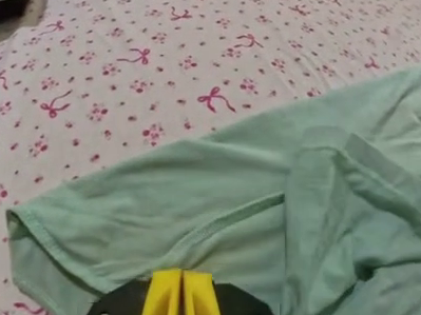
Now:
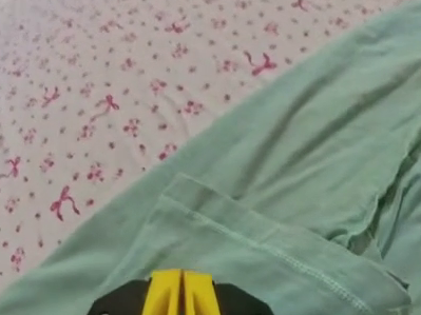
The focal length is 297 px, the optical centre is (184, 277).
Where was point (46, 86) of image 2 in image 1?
[174, 7]
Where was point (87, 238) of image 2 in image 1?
[255, 130]
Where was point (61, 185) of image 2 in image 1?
[211, 85]
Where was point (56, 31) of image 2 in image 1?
out of view
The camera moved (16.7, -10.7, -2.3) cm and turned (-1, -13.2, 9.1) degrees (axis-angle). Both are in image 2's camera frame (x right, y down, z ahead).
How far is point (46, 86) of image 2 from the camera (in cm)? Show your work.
Same point in image 1: (174, 7)
Lens distortion: too large to triangulate
Depth ≈ 30.0 cm
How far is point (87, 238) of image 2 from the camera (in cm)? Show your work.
Same point in image 1: (255, 130)
Lens distortion: too large to triangulate
Depth ≈ 23.1 cm
